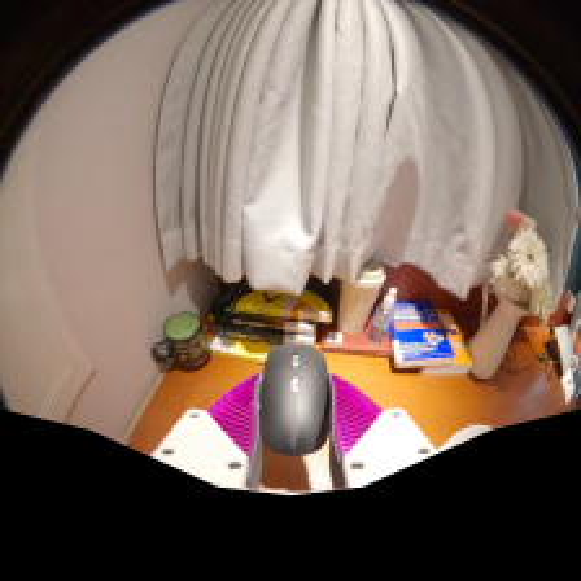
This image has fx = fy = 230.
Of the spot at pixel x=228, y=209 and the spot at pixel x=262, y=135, the spot at pixel x=262, y=135 is higher.
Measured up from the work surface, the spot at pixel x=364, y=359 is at 0 millimetres.
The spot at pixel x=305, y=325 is 74 millimetres above the work surface.
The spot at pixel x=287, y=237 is 274 millimetres above the work surface.
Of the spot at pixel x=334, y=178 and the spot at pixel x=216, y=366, the spot at pixel x=334, y=178 is higher.
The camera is 385 millimetres above the work surface.
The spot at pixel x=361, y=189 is 346 millimetres above the work surface.
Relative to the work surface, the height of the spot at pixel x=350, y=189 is 343 millimetres.
